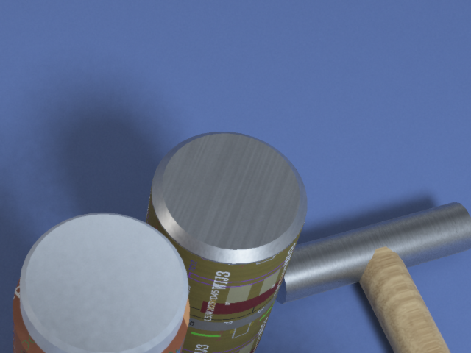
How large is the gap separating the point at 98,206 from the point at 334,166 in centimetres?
13.5

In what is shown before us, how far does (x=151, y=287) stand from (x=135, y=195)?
207 mm

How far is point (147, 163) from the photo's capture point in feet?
2.068

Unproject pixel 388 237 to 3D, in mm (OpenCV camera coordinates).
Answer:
(79, 32, 595)

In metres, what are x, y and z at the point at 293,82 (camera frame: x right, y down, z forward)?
(0.034, -0.055, 0.678)

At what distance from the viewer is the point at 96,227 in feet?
1.394

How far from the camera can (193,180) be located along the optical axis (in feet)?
1.576

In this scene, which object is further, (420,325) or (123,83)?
(123,83)

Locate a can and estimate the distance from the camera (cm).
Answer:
(229, 232), 46.9 cm

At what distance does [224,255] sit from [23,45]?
255mm

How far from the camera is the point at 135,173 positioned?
2.052 feet

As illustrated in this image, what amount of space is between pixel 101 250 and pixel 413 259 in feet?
0.755

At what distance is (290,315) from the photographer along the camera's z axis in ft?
1.938

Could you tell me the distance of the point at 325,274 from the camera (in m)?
0.581

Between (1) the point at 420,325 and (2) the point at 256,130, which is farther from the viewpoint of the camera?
(2) the point at 256,130

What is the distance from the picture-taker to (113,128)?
640mm

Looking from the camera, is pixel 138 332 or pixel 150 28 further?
pixel 150 28

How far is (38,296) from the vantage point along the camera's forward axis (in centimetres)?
40.6
